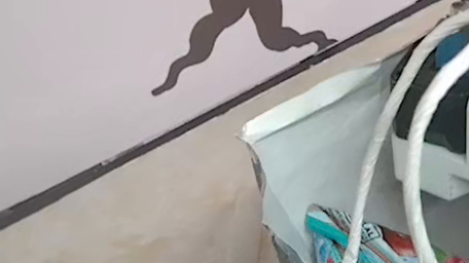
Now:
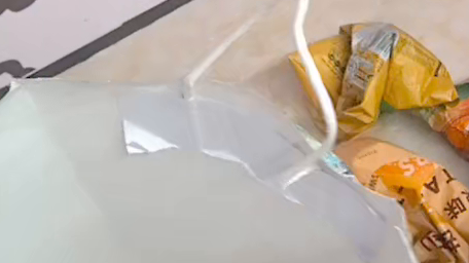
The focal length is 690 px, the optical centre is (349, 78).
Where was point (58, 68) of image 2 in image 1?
[356, 39]
